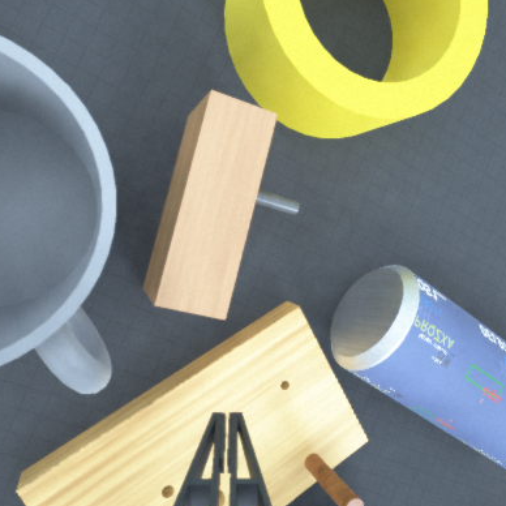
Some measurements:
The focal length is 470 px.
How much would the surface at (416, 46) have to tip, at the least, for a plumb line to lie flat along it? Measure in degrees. 0
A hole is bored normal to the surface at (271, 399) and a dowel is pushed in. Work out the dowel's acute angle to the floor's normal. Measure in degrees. 0
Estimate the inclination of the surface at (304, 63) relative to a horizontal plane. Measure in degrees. 1
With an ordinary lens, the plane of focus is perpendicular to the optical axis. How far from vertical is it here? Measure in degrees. 71
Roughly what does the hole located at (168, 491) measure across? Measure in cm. 0.5
